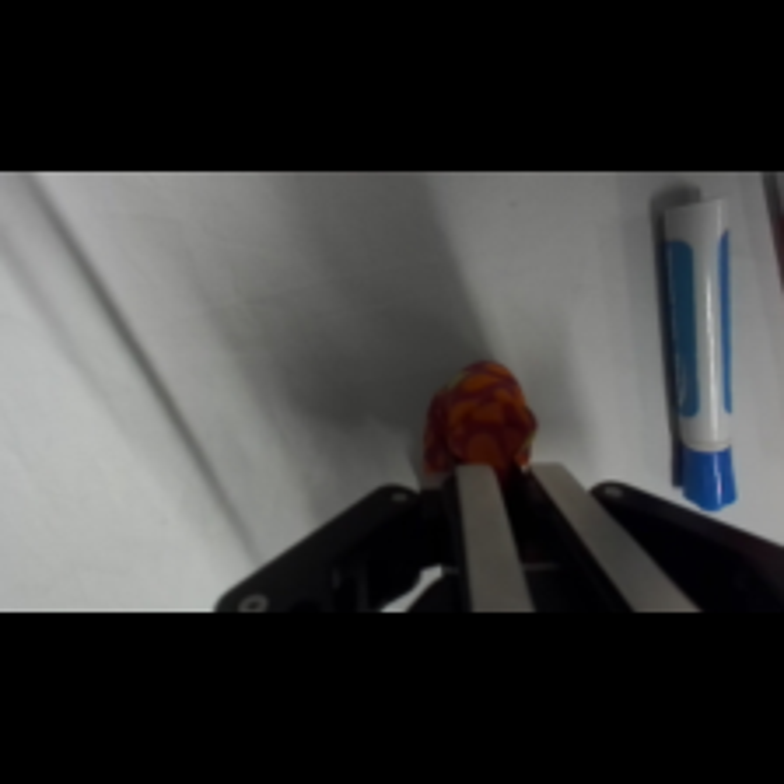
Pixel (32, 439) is 0 mm above the table.
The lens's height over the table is 165 mm.
